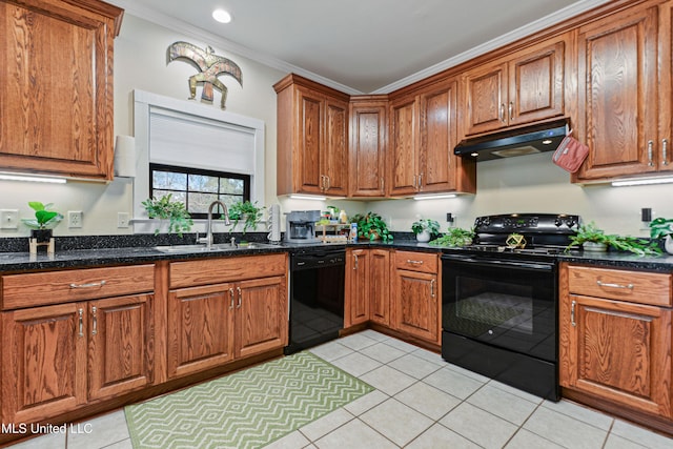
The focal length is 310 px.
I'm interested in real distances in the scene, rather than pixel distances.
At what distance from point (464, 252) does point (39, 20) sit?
3.13 m

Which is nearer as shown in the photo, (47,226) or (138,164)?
(47,226)

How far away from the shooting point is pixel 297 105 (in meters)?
3.09

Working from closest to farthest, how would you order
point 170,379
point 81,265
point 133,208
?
point 81,265
point 170,379
point 133,208

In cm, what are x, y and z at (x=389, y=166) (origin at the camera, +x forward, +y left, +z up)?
(349, -59, 64)

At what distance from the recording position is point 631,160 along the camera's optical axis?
205 centimetres

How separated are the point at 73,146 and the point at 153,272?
910 millimetres

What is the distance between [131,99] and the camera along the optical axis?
7.88 ft

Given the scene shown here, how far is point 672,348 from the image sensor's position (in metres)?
1.64

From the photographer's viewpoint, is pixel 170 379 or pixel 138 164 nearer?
pixel 170 379

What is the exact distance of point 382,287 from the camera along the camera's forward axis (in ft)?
10.2

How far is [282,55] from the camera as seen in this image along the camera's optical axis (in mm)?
3098

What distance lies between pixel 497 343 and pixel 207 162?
2773 mm

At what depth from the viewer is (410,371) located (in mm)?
2381

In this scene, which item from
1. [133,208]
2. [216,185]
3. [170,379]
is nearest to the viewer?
[170,379]

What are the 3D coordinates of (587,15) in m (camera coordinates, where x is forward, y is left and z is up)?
(2.19, -1.75, 1.46)

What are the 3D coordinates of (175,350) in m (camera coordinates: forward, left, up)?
(2.05, 1.05, -0.82)

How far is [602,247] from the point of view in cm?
214

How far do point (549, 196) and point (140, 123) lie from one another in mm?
3343

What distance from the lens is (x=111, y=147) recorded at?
2.06 metres

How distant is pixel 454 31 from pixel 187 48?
89.6 inches

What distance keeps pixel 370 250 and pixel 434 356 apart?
1.12 m
